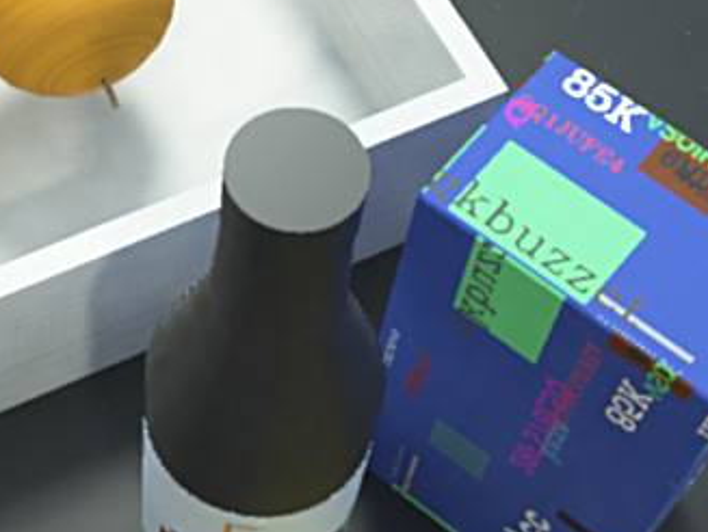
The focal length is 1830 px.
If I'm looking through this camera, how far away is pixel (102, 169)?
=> 25.0 in.
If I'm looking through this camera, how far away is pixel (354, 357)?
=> 16.9 in.
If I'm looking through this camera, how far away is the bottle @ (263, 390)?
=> 16.5 in.
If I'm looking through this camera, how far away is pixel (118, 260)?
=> 21.5 in.
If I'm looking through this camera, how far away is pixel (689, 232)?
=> 18.2 in.
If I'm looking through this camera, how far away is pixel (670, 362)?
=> 17.4 in.
